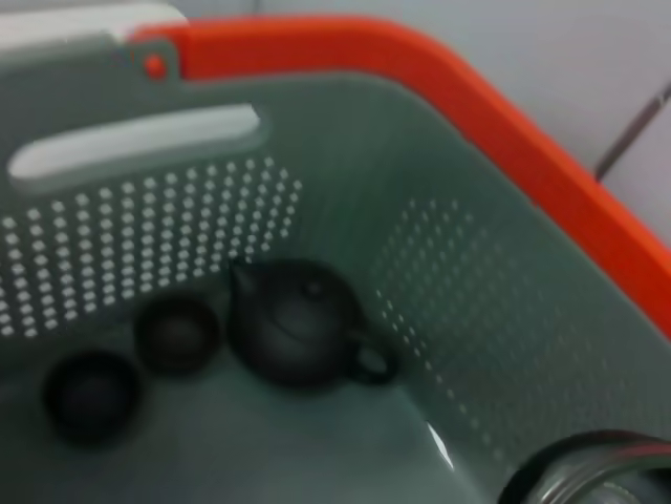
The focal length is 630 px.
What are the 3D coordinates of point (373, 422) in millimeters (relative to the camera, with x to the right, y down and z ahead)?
(19, 98, 372)

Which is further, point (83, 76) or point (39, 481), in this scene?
point (39, 481)

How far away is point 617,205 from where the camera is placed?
0.25 meters

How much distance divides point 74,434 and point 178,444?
0.05 m

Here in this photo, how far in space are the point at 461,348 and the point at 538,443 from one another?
0.195ft

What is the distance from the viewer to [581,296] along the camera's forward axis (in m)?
0.27

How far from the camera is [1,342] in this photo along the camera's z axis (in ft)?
1.01

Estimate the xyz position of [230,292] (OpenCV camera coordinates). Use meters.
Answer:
(-0.068, 0.023, 0.387)

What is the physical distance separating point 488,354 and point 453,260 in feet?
0.17

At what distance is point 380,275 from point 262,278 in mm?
71

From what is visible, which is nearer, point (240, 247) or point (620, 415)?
point (620, 415)

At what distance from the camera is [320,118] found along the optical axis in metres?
0.31

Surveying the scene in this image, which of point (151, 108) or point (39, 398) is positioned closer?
point (151, 108)

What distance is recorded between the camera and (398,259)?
1.185ft

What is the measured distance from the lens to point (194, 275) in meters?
0.37

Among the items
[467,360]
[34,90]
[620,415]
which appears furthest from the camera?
[467,360]

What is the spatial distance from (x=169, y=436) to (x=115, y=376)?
42mm

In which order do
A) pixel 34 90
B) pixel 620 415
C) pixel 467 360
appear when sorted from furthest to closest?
pixel 467 360 → pixel 620 415 → pixel 34 90

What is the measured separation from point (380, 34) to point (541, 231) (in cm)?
11.3

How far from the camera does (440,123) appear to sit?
0.985 feet

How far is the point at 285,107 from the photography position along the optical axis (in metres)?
0.30

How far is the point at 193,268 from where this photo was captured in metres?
0.36

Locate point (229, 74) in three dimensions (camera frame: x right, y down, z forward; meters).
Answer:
(-0.048, -0.076, 0.269)
